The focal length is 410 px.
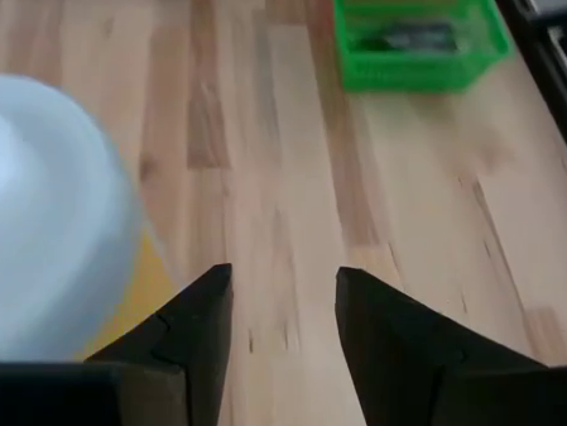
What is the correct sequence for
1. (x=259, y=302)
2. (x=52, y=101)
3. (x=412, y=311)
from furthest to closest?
(x=259, y=302) → (x=52, y=101) → (x=412, y=311)

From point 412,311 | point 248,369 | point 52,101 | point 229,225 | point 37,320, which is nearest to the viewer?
point 412,311

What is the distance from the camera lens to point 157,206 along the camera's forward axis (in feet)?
1.144

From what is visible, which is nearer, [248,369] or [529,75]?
[248,369]

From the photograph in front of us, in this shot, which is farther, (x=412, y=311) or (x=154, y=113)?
(x=154, y=113)

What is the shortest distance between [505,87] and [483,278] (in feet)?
0.710

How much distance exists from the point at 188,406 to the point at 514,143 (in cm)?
42.9

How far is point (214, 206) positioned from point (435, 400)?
11.97 inches

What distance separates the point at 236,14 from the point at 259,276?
31.2cm

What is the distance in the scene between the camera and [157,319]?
0.234 ft

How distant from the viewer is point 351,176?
37.8cm

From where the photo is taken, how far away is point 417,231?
1.175ft

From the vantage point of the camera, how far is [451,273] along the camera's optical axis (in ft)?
1.128

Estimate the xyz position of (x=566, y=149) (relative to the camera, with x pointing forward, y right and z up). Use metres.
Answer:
(0.409, 0.265, 0.060)

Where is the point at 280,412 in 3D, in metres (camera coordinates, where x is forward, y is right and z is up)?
(0.287, -0.003, -0.139)

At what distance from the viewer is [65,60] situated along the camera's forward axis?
41.6cm

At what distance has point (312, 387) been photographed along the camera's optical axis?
296 millimetres

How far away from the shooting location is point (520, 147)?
0.406m

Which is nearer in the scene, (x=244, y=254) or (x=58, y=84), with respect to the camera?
(x=244, y=254)

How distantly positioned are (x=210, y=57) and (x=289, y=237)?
0.727 ft

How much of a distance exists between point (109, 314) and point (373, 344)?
8.6 centimetres

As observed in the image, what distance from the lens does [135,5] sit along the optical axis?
46.0 centimetres

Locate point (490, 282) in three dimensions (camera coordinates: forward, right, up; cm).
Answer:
(34.3, 16.5, -5.6)
